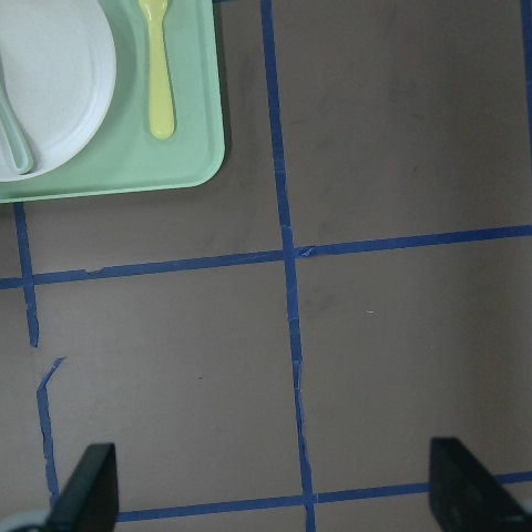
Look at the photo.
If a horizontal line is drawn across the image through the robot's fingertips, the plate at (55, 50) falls above it.
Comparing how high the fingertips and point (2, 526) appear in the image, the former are higher.
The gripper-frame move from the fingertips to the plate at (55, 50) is 7 in to the left, 9 in up and 13 in forward.
